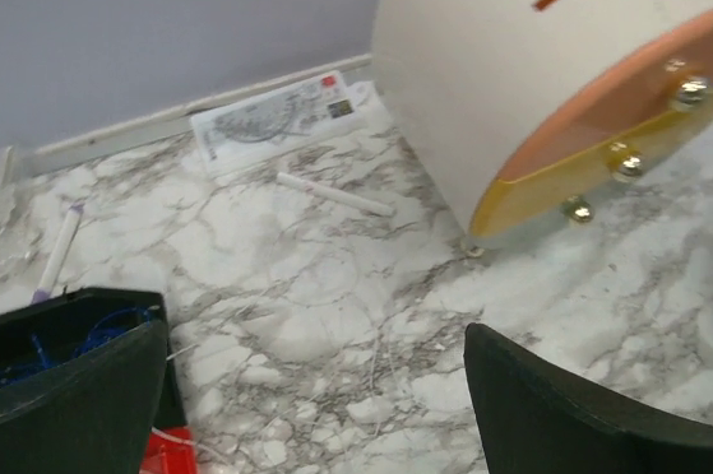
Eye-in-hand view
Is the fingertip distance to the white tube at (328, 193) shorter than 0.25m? no
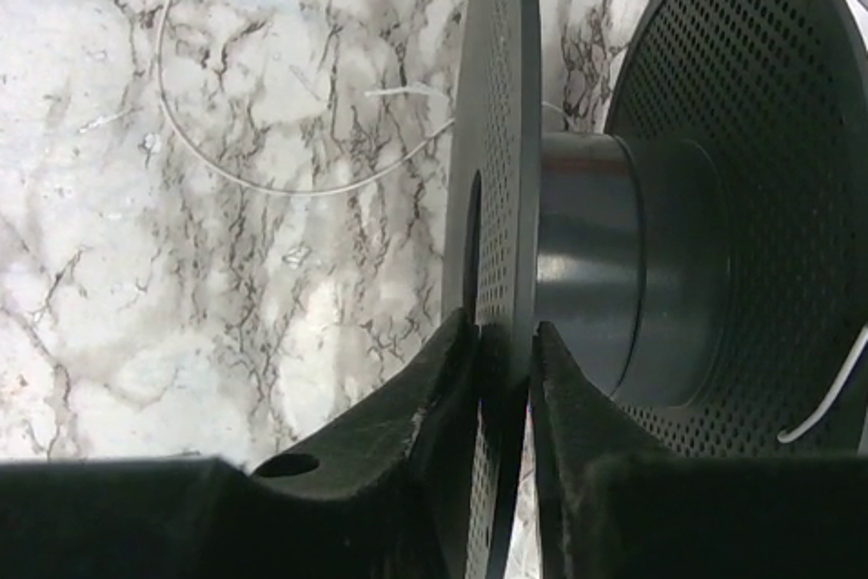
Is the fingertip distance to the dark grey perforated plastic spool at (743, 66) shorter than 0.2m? yes
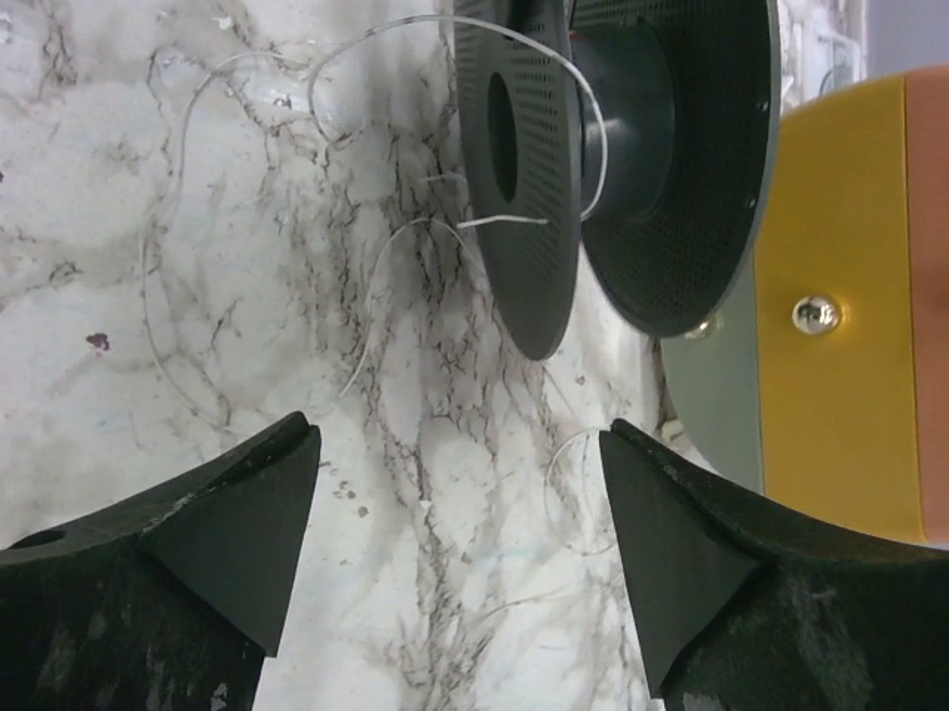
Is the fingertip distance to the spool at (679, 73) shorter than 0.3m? yes
